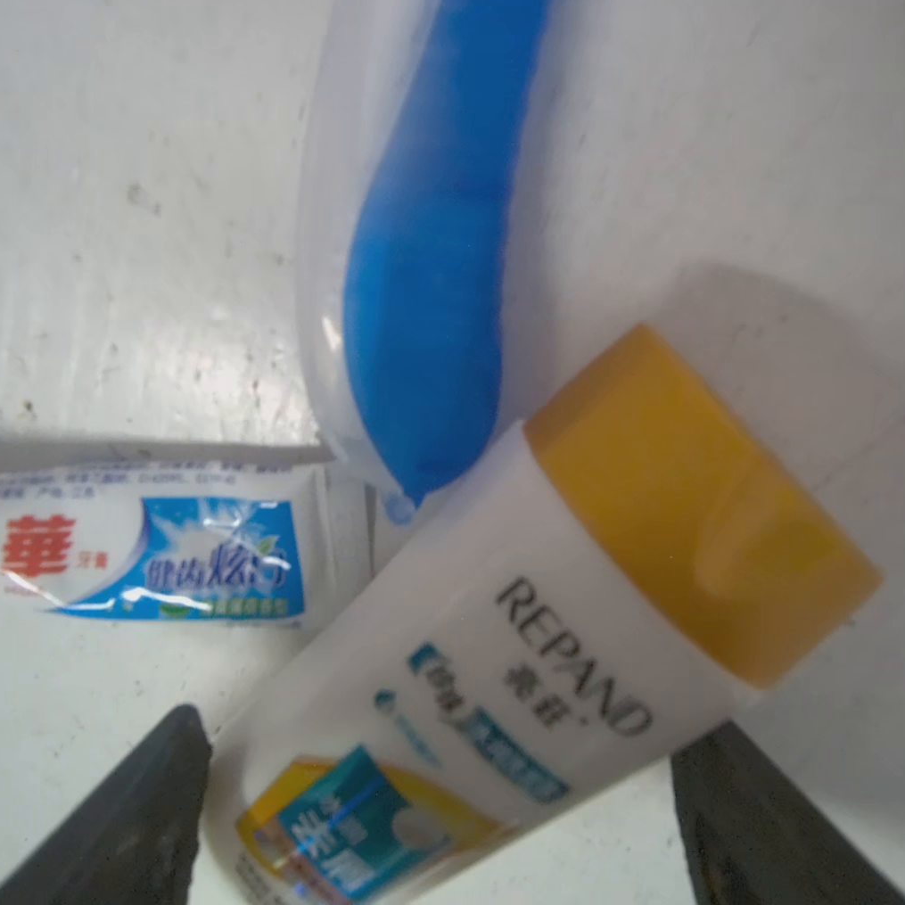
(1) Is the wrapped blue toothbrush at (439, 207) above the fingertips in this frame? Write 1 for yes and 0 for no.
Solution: 1
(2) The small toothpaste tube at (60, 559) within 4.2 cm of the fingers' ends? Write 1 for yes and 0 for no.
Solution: 0
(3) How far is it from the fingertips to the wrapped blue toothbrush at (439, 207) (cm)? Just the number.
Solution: 7.6
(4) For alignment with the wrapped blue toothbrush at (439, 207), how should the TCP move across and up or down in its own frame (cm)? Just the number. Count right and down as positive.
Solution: (0.3, -7.4)
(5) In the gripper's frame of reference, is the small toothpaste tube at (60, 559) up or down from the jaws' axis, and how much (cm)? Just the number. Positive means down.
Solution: -2.4
